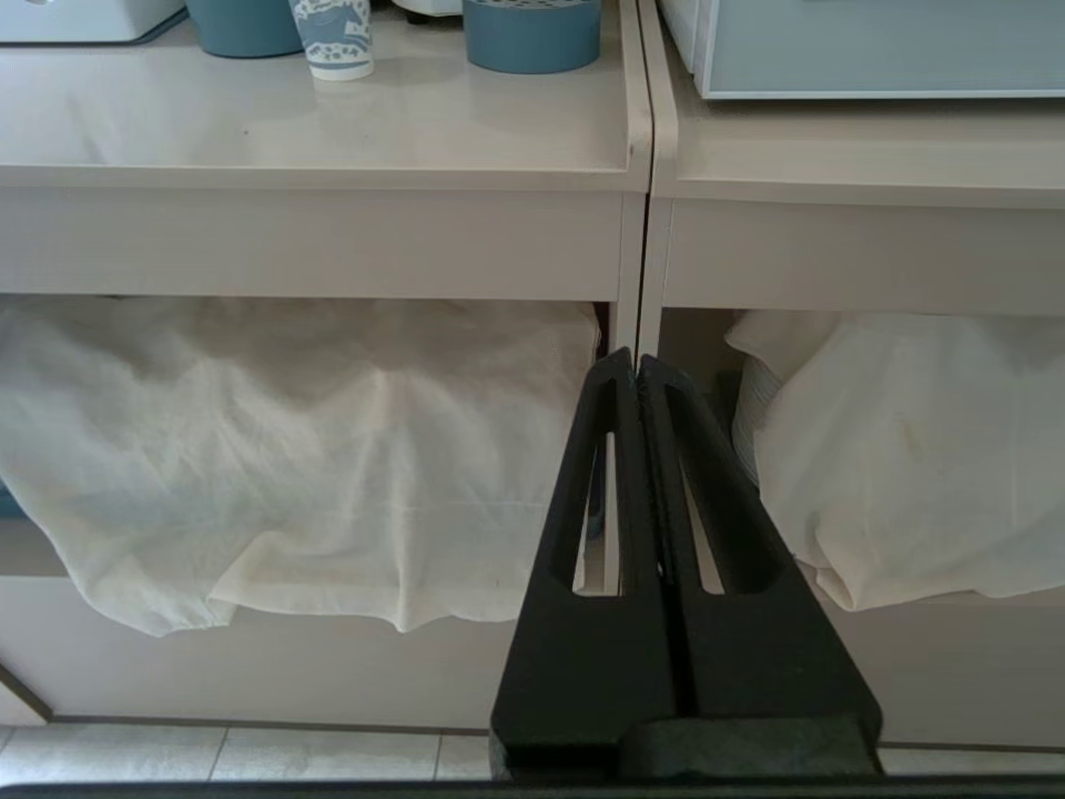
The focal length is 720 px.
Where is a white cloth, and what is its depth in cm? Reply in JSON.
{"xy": [984, 445], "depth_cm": 72.8}
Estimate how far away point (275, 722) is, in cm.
106.7
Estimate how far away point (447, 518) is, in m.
0.78
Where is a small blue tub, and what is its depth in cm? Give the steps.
Pixel: (530, 37)
Endpoints: (466, 37), (599, 37)
Span in the image = 599 - 466 = 133 px
Real span ≈ 11.0 cm
Depth = focal length · real span / span in the image = 720 · 11.0 / 133 = 59.5 cm
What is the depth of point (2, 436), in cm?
78.8
